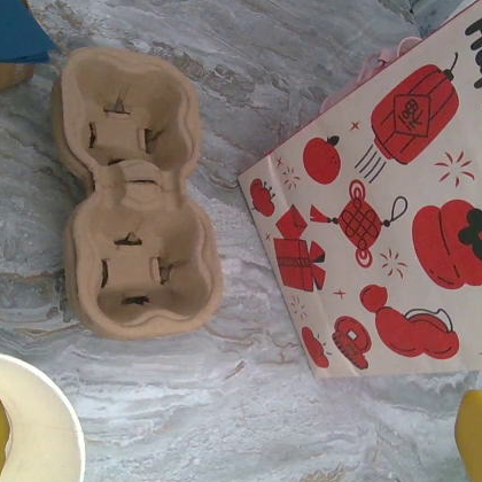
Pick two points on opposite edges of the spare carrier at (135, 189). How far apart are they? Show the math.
True size ≈ 21.3 cm
Opposite edges: (122, 49), (150, 337)
Apparent size = sqrt((150 - 122)^2 + (337 - 49)^2) = 289 px
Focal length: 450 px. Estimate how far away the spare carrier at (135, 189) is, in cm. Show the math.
Depth = focal length * true size / apparent size = 450 * 21.3 / 289 = 33.2 cm
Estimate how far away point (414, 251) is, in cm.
30.2
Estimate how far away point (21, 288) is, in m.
0.32
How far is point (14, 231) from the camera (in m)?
0.33
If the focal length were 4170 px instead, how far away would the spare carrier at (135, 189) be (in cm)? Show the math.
Depth = focal length * true size / apparent size = 4170 * 21.3 / 289 = 307.3 cm
